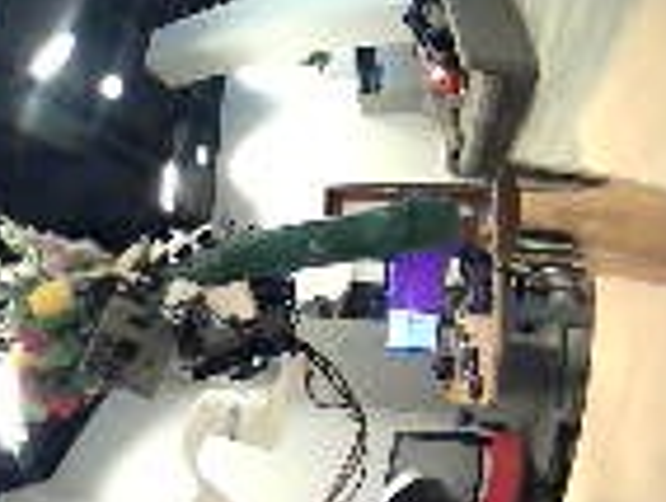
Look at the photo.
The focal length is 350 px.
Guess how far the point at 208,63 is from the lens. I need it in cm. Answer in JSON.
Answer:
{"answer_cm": 394.9}
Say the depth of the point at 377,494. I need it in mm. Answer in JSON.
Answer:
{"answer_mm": 1913}
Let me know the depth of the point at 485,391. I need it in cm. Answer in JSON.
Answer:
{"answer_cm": 128.2}
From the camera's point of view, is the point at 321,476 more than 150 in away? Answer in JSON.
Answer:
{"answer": false}
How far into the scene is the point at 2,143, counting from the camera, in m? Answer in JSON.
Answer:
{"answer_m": 2.110}
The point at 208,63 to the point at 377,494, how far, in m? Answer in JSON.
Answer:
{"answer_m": 4.561}
